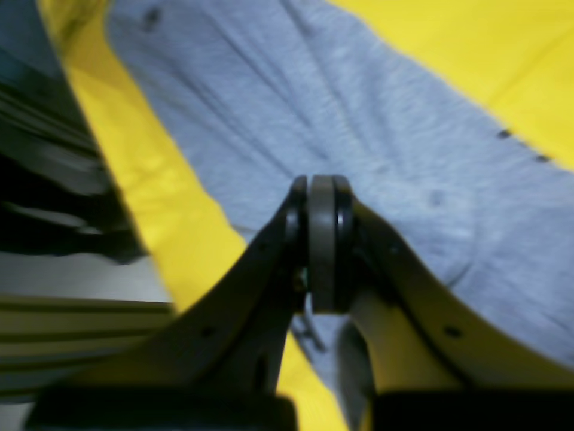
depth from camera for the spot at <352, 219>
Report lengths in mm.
I'd say 95 mm.
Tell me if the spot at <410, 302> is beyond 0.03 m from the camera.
yes
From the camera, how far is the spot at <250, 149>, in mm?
Maybe 304 mm.
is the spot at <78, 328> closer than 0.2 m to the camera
no
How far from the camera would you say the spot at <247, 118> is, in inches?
Roughly 12.4 in from the viewpoint.
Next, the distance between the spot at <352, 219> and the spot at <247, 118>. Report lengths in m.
Close to 0.245 m.
